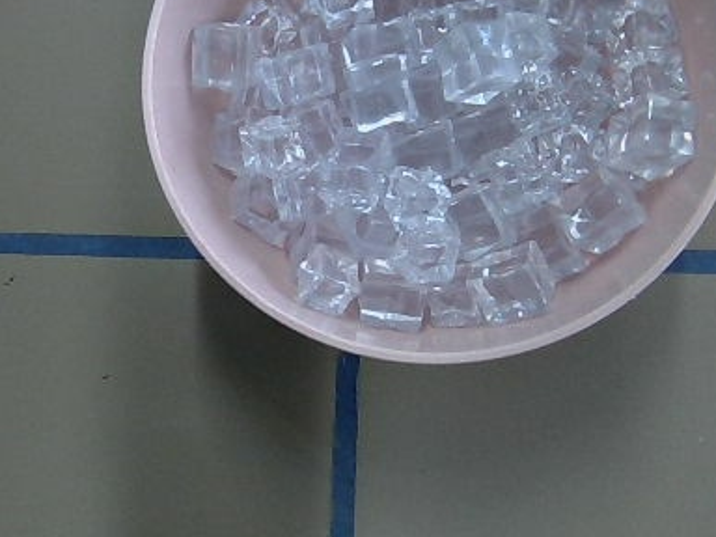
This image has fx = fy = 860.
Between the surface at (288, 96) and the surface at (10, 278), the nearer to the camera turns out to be the surface at (288, 96).
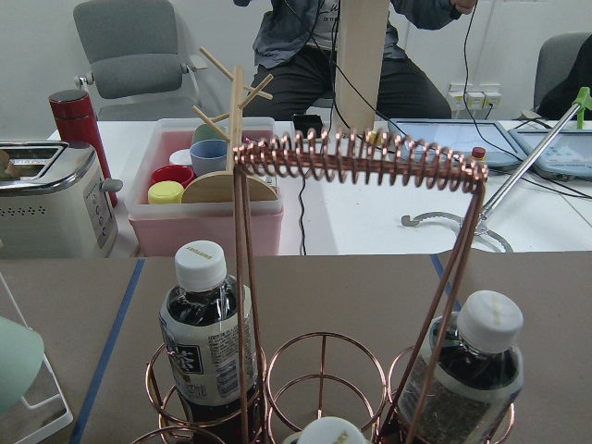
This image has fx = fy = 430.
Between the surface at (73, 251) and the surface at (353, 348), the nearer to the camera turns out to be the surface at (353, 348).
